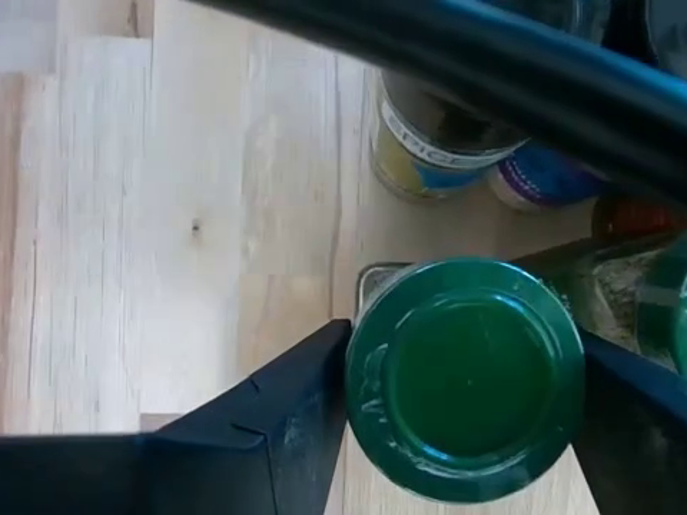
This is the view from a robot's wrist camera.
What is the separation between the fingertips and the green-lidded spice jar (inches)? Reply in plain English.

The fingertips are 1.1 in from the green-lidded spice jar.

